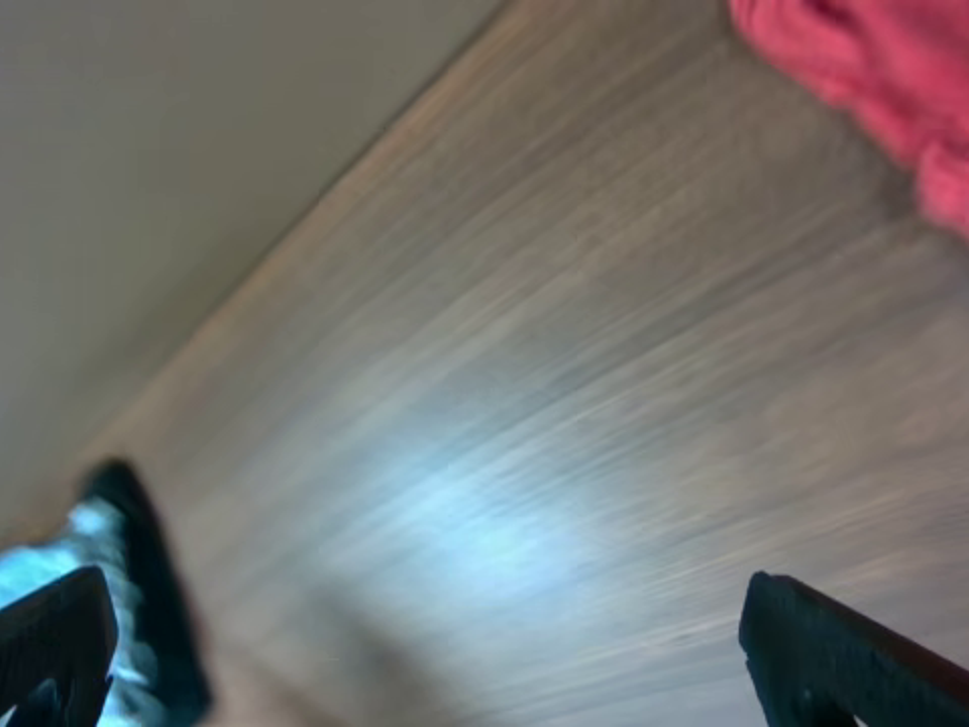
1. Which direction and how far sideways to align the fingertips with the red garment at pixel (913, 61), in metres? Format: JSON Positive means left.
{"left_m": -0.202}
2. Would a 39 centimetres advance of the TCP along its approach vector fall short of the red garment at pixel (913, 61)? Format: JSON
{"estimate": false}
